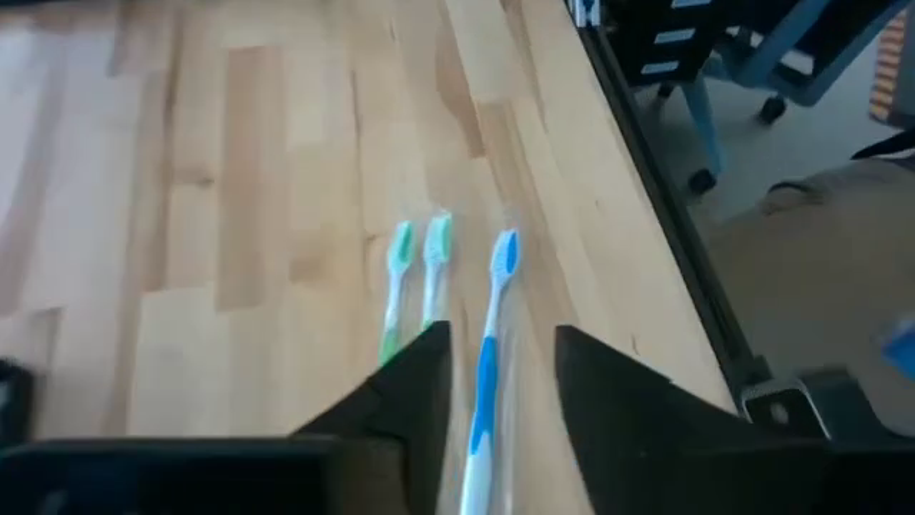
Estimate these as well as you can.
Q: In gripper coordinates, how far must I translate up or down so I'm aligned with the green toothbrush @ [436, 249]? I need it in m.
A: 0.033 m down.
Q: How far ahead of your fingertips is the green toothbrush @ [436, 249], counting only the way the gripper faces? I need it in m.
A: 0.169 m forward.
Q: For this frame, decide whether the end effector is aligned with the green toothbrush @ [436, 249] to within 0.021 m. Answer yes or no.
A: No
